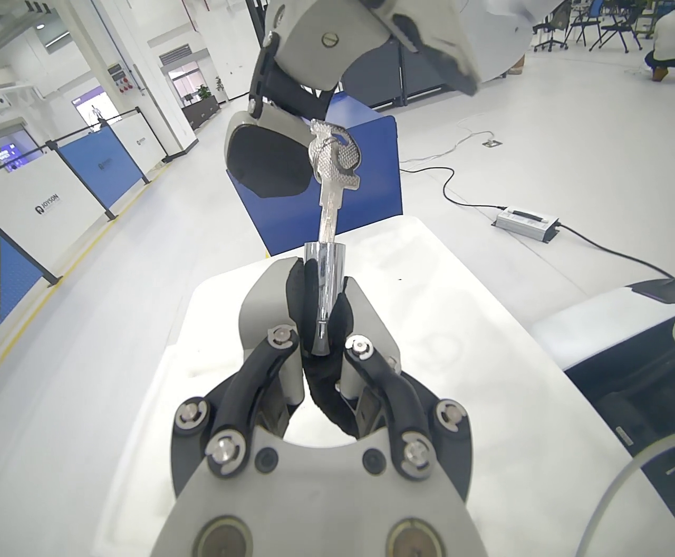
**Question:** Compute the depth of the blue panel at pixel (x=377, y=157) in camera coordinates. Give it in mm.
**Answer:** About 600 mm

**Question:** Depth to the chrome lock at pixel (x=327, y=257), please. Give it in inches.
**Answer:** About 4.3 in

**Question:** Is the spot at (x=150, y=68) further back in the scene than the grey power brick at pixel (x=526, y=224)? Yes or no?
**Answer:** Yes

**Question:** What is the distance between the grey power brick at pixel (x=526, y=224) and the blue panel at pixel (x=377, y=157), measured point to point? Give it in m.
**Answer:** About 1.129 m

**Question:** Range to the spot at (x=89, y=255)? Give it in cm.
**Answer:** About 282.9 cm

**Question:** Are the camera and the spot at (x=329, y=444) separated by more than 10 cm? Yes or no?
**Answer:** Yes

